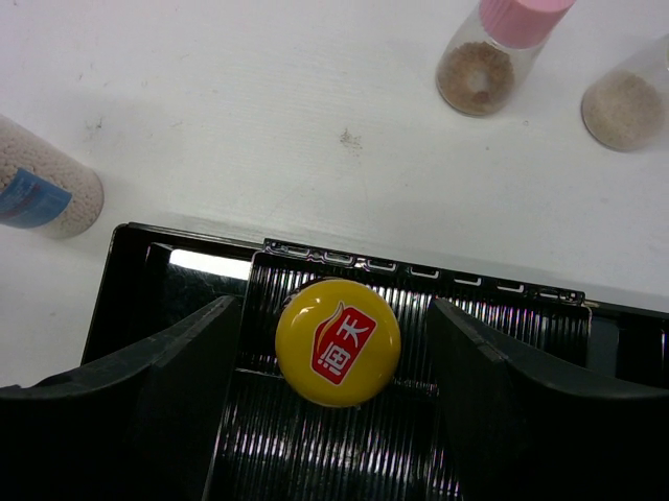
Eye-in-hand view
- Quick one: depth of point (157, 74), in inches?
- I'd say 12.7 inches.
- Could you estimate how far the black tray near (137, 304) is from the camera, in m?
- 0.284 meters from the camera.
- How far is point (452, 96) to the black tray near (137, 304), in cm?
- It's about 27.8 centimeters.
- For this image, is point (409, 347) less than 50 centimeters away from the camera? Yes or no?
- yes
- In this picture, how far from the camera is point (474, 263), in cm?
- Estimated at 30.5 centimeters.
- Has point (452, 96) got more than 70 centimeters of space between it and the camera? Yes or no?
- no
